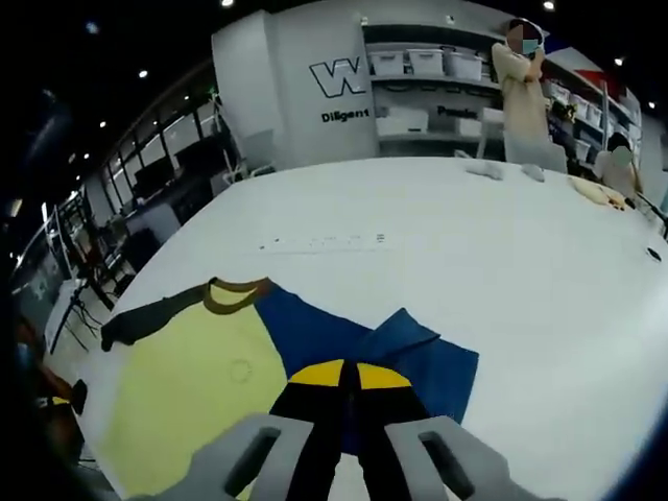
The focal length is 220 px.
**Question:** Give the depth of pixel (337, 341) relative to the camera.
**Answer:** Approximately 23.0cm.

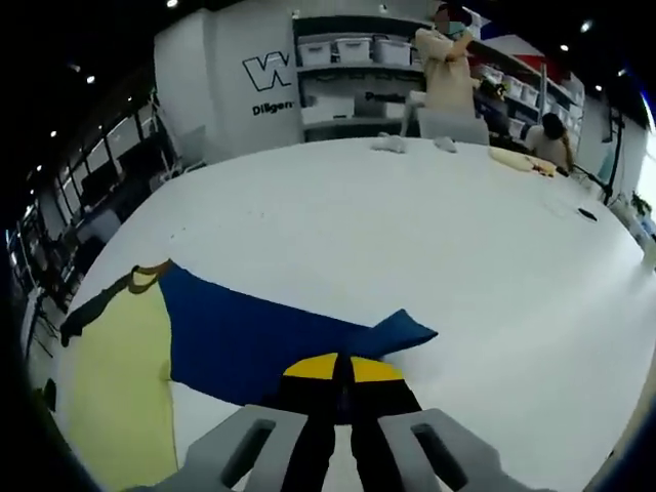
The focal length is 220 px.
**Question:** Give the depth of pixel (317, 126) relative to the camera.
**Answer:** Approximately 162.3cm.

